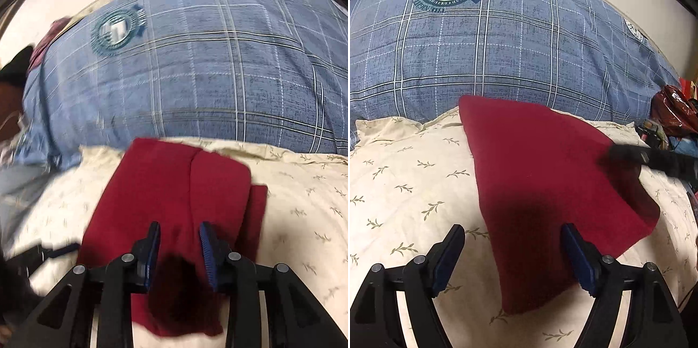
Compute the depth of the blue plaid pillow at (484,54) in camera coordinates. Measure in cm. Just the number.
23.9
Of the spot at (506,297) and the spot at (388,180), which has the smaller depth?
spot at (506,297)
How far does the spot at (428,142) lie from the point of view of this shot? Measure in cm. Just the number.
21.3
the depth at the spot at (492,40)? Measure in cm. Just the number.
23.3
